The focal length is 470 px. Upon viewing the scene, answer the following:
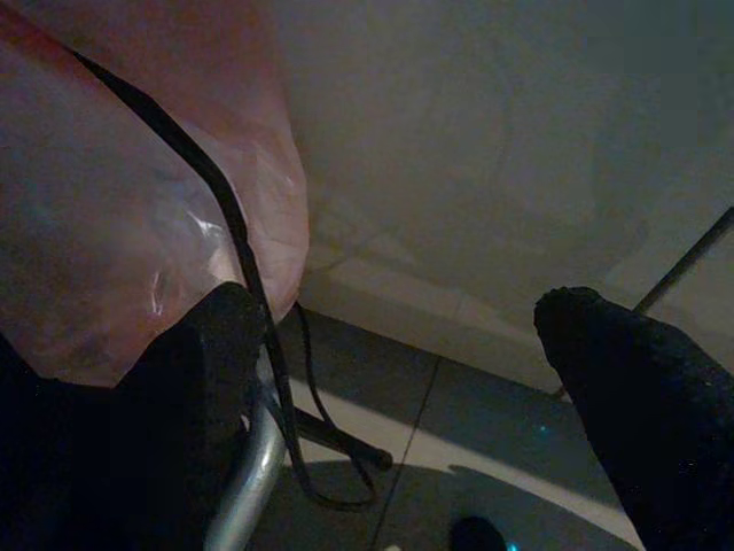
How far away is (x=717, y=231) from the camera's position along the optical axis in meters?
0.257

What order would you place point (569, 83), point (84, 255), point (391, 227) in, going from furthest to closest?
point (391, 227)
point (569, 83)
point (84, 255)

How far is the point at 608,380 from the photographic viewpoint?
0.254 ft

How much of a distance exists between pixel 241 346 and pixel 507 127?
8.54 inches

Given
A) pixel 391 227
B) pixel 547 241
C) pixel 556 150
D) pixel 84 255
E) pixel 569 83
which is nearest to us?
pixel 84 255

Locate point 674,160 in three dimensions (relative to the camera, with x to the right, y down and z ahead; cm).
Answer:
(15.2, -6.0, 22.7)

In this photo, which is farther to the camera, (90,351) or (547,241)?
(547,241)

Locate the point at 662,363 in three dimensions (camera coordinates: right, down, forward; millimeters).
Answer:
(44, 12, 69)

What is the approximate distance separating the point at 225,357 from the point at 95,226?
11.0 centimetres

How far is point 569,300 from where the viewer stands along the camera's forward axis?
9.4cm

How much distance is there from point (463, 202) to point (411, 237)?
87 millimetres

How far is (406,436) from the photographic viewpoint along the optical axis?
0.608 metres

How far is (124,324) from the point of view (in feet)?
0.578

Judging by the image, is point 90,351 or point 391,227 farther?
point 391,227

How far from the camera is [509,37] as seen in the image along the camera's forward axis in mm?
207

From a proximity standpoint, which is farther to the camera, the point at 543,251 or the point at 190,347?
the point at 543,251

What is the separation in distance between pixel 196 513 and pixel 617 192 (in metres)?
0.272

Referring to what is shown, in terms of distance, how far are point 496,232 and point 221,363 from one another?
30.3 cm

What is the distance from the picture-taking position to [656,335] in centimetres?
7.3

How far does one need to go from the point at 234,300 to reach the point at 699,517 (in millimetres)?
83

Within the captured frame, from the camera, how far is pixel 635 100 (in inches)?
8.21

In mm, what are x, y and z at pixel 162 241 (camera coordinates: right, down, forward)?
(-79, -15, 176)

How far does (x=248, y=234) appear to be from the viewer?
0.637ft
